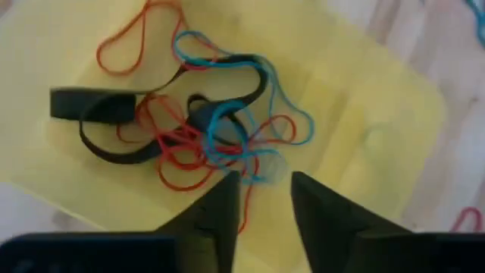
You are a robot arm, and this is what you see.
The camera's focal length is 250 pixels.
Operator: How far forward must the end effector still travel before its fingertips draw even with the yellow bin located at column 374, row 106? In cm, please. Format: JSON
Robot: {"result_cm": 14.1}
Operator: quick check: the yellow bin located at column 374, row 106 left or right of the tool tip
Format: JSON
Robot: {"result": "right"}
